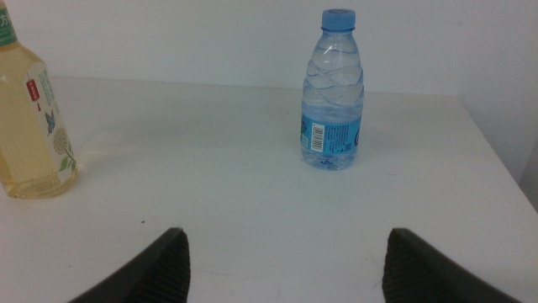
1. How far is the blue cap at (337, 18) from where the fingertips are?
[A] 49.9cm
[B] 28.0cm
B
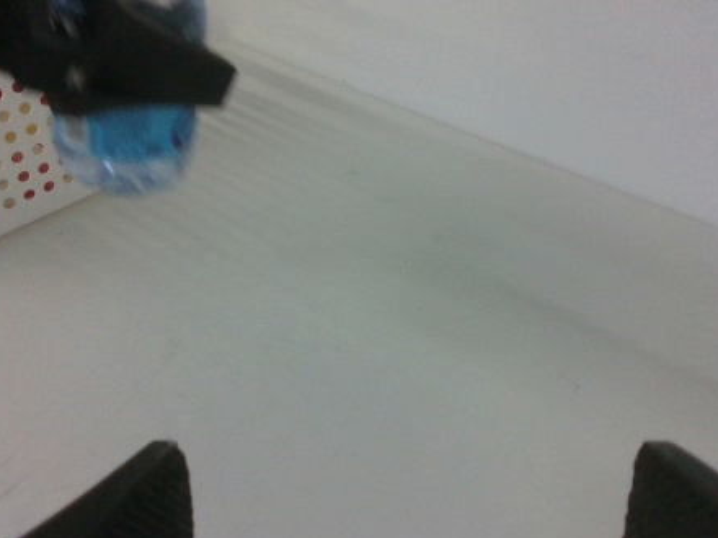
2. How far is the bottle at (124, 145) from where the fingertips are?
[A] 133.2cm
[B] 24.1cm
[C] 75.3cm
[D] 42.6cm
B
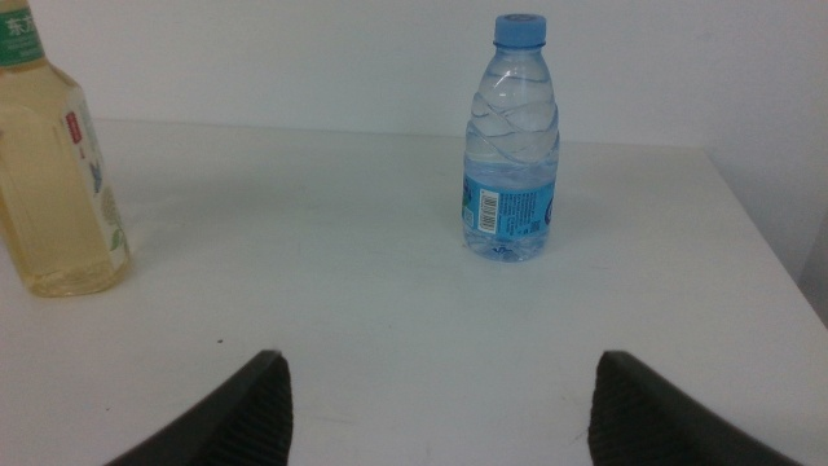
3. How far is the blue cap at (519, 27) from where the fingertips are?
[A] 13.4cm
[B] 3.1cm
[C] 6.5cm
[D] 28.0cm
D
